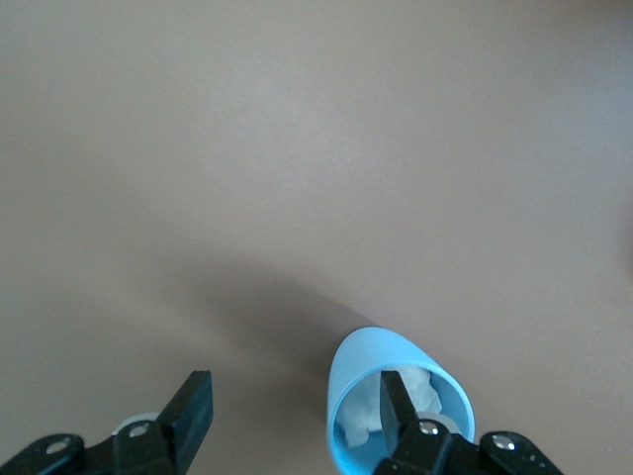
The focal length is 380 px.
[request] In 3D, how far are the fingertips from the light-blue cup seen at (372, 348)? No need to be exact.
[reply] From the fingertips, the distance to the light-blue cup seen at (372, 348) comes to 9 cm.
